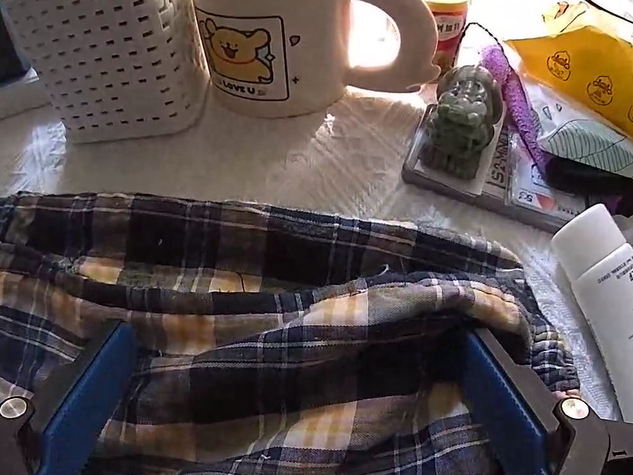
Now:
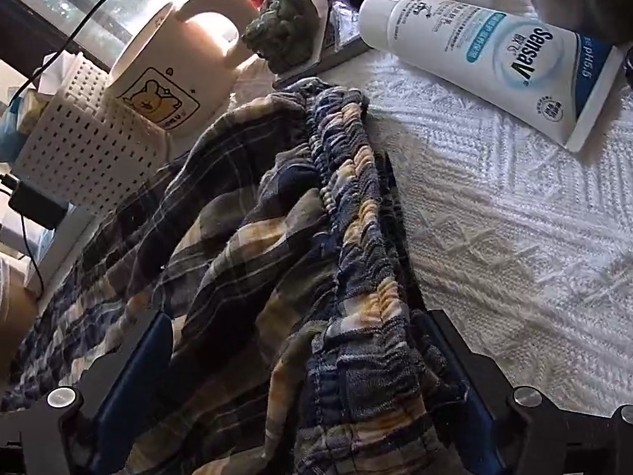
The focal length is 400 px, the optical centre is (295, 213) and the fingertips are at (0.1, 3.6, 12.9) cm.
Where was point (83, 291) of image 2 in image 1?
[14, 271]
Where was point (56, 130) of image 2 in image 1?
out of view
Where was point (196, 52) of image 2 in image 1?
[330, 38]
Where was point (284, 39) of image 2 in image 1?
[473, 147]
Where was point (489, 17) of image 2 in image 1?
out of view
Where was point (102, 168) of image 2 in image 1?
[115, 79]
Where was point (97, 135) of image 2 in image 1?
[145, 38]
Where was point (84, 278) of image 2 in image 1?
[25, 251]
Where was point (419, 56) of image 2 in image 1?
[600, 313]
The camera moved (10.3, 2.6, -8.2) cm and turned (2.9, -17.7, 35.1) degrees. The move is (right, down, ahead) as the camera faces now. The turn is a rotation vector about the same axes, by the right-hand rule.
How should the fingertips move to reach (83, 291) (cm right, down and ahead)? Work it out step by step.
Same point in image 1: (14, 271)
Lens distortion: large, but it has little effect on this depth
Without the rotation = (14, 271) rotated by (-2.9, 17.7, -35.1) degrees = (237, 383)
Shift in x = 237 − 83 = 154 px
Pixels from centre = 237 − 295 = -58 px
Depth = (focal length × move right − pixels from centre × move ahead) / shift = (400 × 10.3 − (-58) × (-8.2)) / 154 = (4120 − 475.6) / 154 = 3644.4 / 154 = 23.7 cm
Right of the camera ≈ -14.2 cm
Down from the camera ≈ 5.2 cm
Offset = (right, down, depth) − fingertips = (-14.2, 5.2, 23.7) − (0.1, 3.6, 12.9) = (-14.3, 1.6, 10.8) cm
Between the fingers? no
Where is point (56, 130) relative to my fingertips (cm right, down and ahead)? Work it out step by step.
Same point in image 1: out of view, so can't triangulate
Depth by eye ≈ 27.2 cm
Right of the camera ≈ -19.0 cm
Down from the camera ≈ -6.6 cm
Offset = (right, down, depth) − fingertips = (-19.0, -6.6, 27.2) − (0.1, 3.6, 12.9) = (-19.1, -10.2, 14.3) cm
Between the fingers? no
